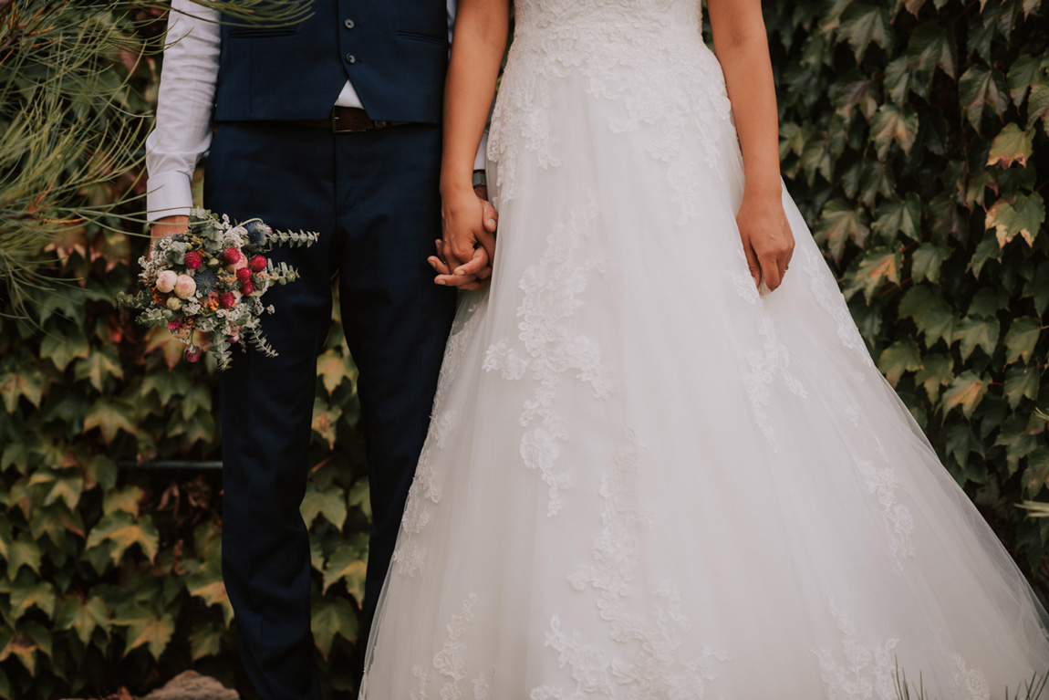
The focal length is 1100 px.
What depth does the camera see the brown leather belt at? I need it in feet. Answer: 5.6 feet or so.
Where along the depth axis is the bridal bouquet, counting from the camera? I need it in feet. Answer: Depth: 5.4 feet.
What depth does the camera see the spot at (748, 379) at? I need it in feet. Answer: The camera is 5.0 feet from the spot at (748, 379).
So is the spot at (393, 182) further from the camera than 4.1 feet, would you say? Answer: Yes.
